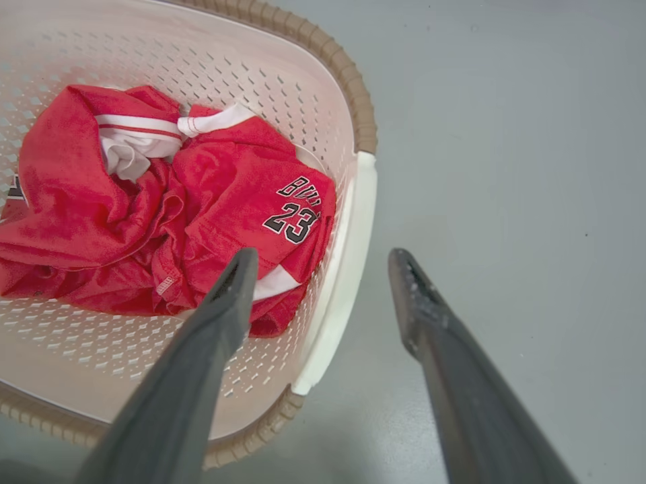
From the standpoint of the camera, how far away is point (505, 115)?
1.037 feet

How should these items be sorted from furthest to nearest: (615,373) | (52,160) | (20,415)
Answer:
1. (615,373)
2. (52,160)
3. (20,415)

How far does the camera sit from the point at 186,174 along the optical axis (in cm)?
27.7

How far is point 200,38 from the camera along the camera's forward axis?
199 millimetres

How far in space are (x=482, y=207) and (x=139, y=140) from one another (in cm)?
31.2

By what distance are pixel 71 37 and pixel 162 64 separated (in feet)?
0.204

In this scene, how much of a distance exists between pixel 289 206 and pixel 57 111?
0.193 metres

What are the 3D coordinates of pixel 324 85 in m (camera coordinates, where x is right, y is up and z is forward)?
(0.001, 0.089, 0.185)

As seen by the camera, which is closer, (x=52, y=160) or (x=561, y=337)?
(x=52, y=160)

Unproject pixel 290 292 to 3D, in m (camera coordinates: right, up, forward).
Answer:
(-0.028, -0.041, 0.272)

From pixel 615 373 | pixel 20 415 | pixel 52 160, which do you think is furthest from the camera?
pixel 615 373

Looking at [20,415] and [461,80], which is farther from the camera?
[461,80]

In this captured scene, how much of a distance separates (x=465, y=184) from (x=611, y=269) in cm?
15.7

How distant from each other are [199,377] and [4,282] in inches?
10.06

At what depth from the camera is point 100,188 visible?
237 millimetres

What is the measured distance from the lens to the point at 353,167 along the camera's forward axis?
0.546 ft

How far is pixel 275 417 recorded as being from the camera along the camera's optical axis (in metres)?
0.157

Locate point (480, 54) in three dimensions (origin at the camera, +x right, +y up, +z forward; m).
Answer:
(0.153, 0.183, 0.318)

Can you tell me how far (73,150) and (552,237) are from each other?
41.3cm

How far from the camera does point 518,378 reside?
0.299 meters

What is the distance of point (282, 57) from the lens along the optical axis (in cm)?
18.6

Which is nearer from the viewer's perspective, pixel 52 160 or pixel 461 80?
pixel 52 160

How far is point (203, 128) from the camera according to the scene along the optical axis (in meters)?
0.274
